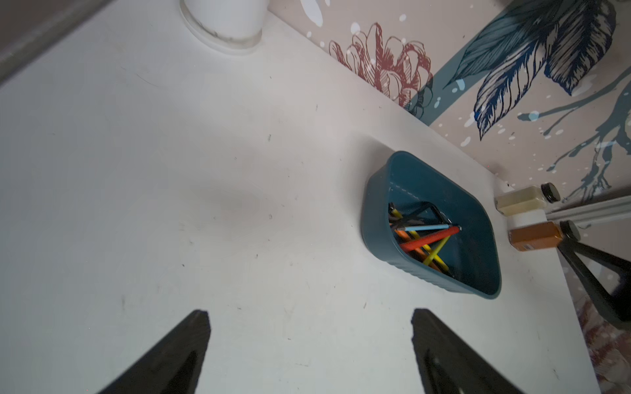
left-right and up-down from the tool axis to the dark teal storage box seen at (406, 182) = 16.5 cm right, 7.2 cm down
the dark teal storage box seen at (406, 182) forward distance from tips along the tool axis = 28.9 cm
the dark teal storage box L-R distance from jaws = 16.5 cm right
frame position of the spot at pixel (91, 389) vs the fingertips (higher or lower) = lower
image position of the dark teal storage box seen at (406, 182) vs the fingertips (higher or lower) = higher
